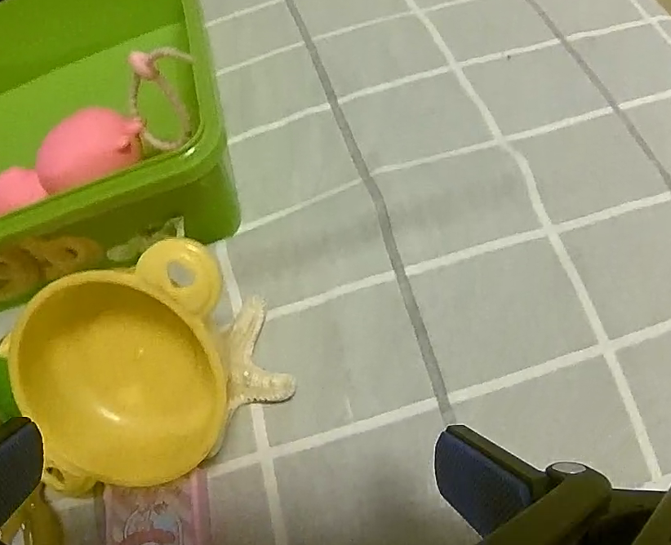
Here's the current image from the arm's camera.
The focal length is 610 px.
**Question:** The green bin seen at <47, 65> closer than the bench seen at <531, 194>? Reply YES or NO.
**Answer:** NO

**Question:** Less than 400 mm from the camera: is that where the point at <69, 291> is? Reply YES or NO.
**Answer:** YES

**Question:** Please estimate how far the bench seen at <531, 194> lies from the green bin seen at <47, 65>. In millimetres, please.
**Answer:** About 317 mm, straight-line.

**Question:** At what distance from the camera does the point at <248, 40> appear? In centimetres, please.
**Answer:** Its depth is about 35.0 cm.

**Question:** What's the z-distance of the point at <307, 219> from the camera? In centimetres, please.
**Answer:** The depth is 27.1 cm.

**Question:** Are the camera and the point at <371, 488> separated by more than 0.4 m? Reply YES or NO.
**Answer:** NO

